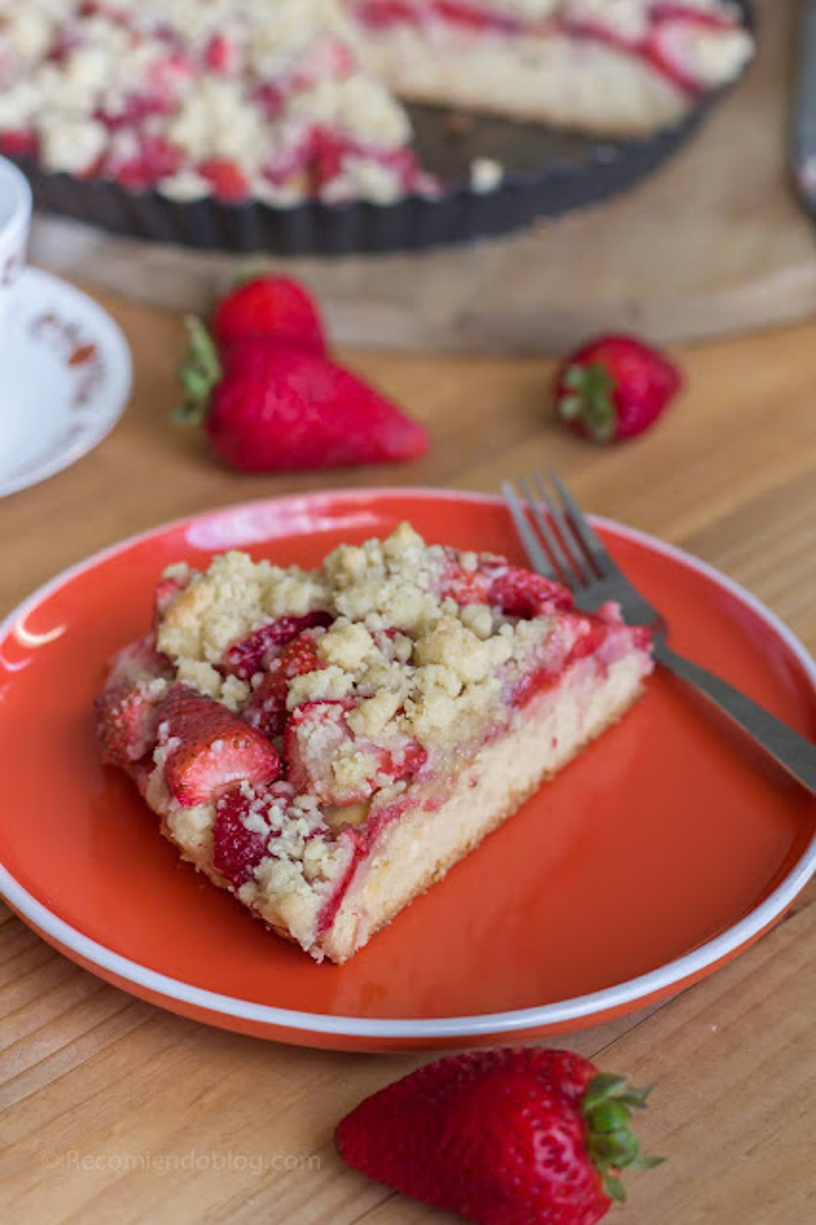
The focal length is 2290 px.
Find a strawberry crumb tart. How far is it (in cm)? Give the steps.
Location: (357, 720)
Edge pixels: (104, 758), (648, 647)
Apparent size = sqrt((648 - 104)**2 + (758 - 647)**2) = 555 px
True size ~ 11.7 cm
Depth = focal length * true size / apparent size = 2290 * 11.7 / 555 = 48.3 cm
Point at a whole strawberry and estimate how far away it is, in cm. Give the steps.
Location: (290, 408)
Edge pixels: (182, 378), (426, 448)
Apparent size = sqrt((426 - 182)**2 + (448 - 378)**2) = 254 px
True size ~ 6.7 cm
Depth = focal length * true size / apparent size = 2290 * 6.7 / 254 = 60.4 cm
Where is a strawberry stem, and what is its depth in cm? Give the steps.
Location: (613, 1130)
Edge pixels: (606, 1072), (621, 1202)
Apparent size = sqrt((621 - 606)**2 + (1202 - 1072)**2) = 131 px
True size ~ 2.3 cm
Depth = focal length * true size / apparent size = 2290 * 2.3 / 131 = 40.2 cm
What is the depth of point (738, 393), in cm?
67.3
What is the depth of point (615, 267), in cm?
70.3
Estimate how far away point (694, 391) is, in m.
0.674
